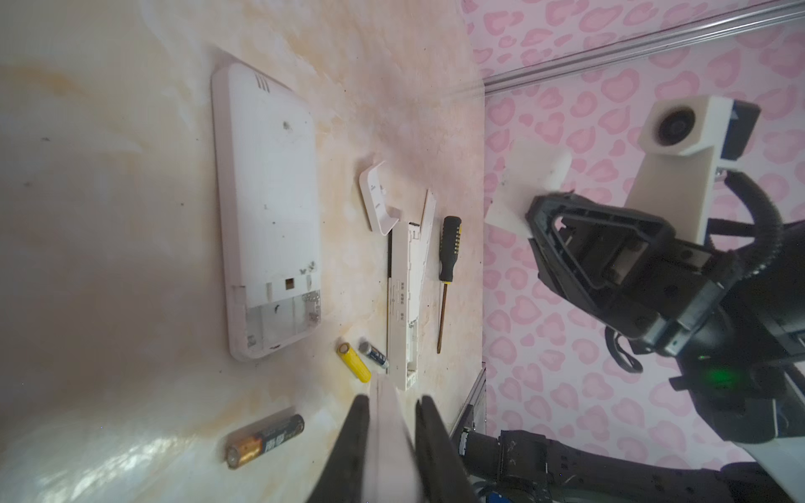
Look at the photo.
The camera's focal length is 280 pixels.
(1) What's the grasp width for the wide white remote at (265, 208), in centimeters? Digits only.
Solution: 4.9
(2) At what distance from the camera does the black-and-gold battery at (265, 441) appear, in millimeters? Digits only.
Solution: 144
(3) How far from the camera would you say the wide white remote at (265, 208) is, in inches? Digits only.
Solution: 5.2
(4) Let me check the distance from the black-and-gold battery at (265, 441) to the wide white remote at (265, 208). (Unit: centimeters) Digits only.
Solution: 11.0
